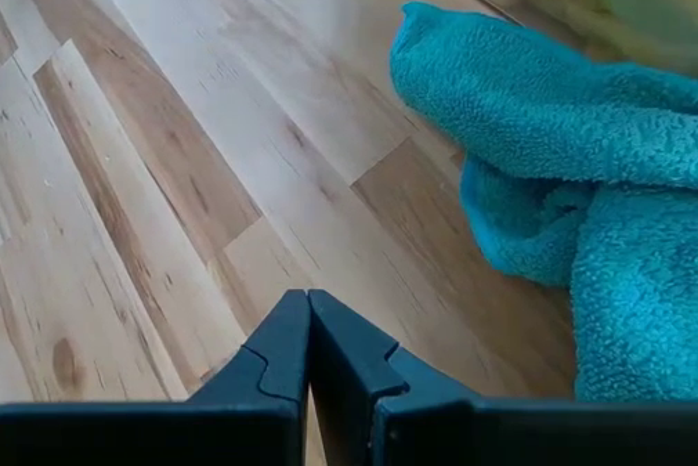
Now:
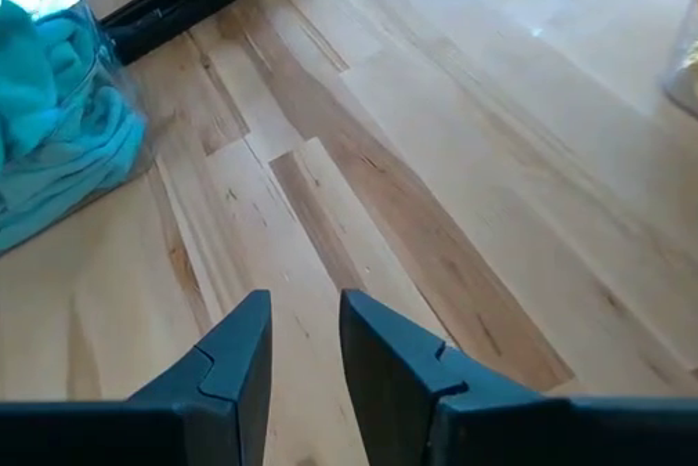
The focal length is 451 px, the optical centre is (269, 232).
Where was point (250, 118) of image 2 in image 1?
[18, 33]
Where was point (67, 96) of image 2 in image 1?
out of view
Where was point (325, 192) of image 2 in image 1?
[76, 92]
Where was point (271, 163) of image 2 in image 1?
[35, 75]
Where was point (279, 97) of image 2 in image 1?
[41, 4]
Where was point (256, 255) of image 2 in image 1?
[23, 168]
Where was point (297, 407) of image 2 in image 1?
[55, 297]
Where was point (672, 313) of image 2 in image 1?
[343, 135]
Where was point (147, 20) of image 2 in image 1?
out of view
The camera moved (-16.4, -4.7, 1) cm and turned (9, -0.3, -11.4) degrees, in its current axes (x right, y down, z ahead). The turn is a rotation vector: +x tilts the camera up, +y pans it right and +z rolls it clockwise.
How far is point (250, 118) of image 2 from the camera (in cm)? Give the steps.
Same point in image 1: (18, 33)
Lens distortion: small
Corrected for the turn = (18, 33) rotated by (-9, 0.3, 11.4) degrees = (71, 71)
Shift in x = 71 - 250 = -179 px
Pixels from centre = 71 - 269 = -198 px
Depth = (focal length * move right - pixels from centre * move ahead) / shift = (451 * (-16.4) - (-198) * 1) / (-179) = (-7396.4 - (-198)) / (-179) = -7198.4 / (-179) = 40.2 cm
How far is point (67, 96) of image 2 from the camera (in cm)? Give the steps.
Same point in image 1: out of view, so can't triangulate
Estimated depth ≈ 34.2 cm
